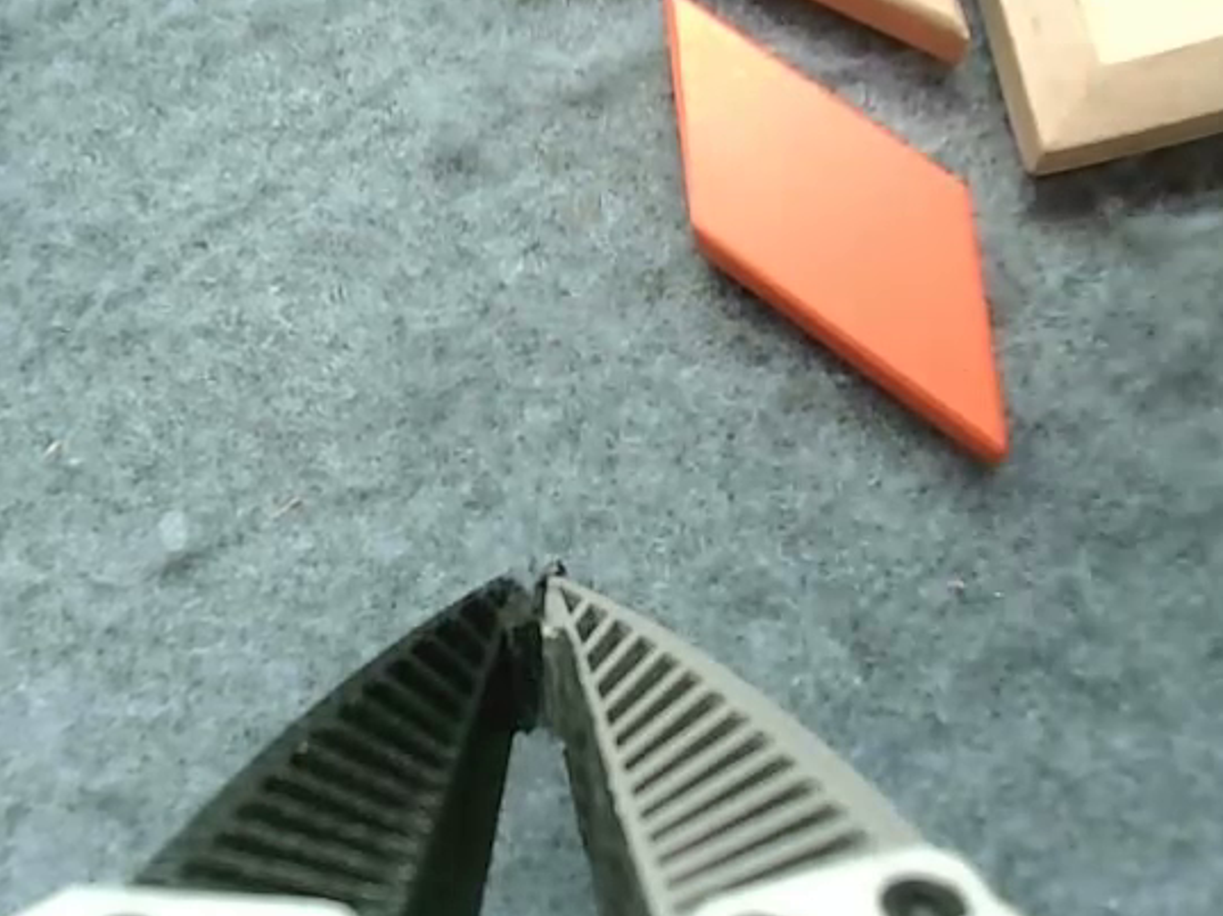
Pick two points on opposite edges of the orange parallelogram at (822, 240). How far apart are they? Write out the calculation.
Real span ≈ 2.7 cm
Opposite edges: (772, 309), (899, 136)
Span in pixels = √((899 - 772)² + (309 - 136)²) = 215 px
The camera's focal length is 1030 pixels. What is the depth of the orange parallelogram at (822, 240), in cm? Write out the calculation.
Distance from the camera = focal length · real span / span in pixels = 1030 · 2.7 / 215 = 12.9 cm
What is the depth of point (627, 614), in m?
0.118
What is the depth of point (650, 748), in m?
0.096
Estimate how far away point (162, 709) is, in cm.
14.8
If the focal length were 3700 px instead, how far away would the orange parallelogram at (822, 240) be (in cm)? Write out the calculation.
Distance from the camera = focal length · real span / span in pixels = 3700 · 2.7 / 215 = 46.5 cm
